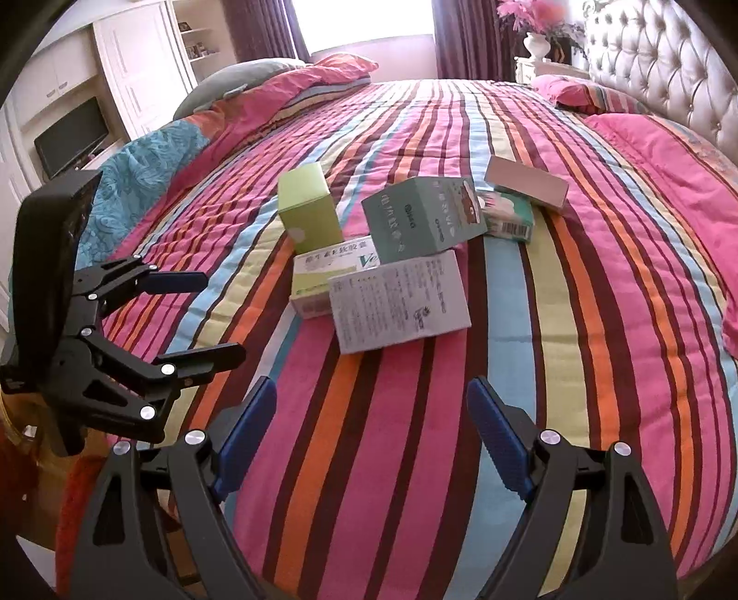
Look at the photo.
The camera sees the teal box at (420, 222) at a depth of 153 mm.
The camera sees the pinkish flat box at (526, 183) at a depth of 219 mm.
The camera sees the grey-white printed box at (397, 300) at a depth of 160 mm.
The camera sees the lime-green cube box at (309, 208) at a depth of 226 mm.
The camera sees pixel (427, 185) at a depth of 153 mm.
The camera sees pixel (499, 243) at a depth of 222 mm.
